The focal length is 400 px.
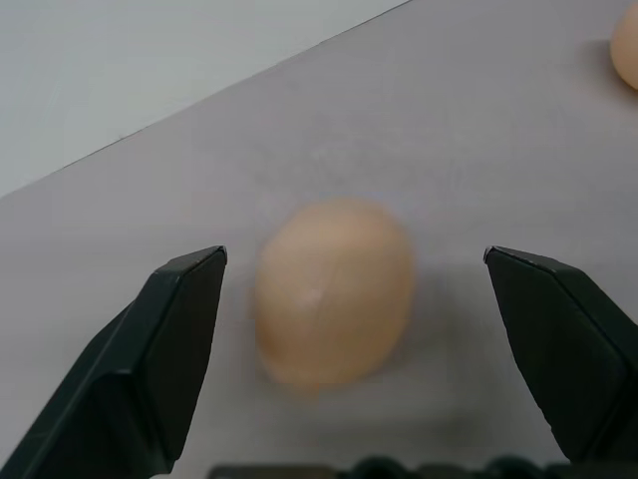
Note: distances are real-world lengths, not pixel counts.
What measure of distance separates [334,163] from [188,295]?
94mm

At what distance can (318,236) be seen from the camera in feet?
0.339

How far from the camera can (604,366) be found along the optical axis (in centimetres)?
6.1

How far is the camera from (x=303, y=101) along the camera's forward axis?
0.171m

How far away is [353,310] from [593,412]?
49 millimetres

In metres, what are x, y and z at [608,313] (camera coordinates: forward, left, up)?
(0.065, -0.049, -0.012)

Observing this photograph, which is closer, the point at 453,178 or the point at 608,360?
the point at 608,360

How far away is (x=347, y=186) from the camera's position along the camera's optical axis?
0.147m

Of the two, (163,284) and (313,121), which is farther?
(313,121)

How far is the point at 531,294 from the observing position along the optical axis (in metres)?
0.081

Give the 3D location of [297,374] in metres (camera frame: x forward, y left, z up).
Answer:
(0.094, 0.005, -0.032)

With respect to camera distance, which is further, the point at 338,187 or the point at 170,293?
the point at 338,187

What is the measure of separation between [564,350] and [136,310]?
76 millimetres

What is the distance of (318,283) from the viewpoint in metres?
0.093

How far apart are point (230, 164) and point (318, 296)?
8.6 centimetres

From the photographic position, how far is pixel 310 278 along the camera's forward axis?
0.307ft

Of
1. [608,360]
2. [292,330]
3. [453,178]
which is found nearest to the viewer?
[608,360]

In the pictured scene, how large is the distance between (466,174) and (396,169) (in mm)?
26

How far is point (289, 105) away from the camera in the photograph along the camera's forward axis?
0.558 ft

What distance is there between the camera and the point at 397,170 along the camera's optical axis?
0.487ft

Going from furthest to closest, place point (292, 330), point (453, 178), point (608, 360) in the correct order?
point (453, 178) > point (292, 330) > point (608, 360)

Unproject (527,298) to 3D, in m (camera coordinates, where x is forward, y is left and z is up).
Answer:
(0.082, -0.044, -0.012)

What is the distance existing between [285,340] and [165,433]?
0.111 feet
